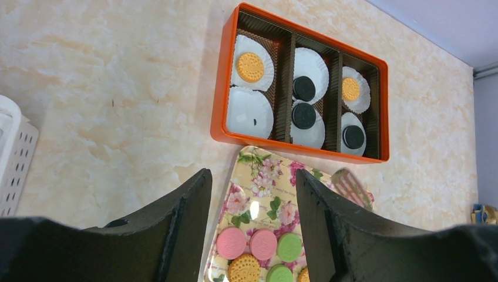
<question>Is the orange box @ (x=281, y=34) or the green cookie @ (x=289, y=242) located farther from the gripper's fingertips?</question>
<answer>The orange box.</answer>
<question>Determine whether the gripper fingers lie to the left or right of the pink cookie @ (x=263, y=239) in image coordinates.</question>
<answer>Left.</answer>
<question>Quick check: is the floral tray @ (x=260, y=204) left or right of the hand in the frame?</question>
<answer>Right.</answer>
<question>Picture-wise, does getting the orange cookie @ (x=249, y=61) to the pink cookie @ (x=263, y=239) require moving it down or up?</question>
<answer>Down.</answer>
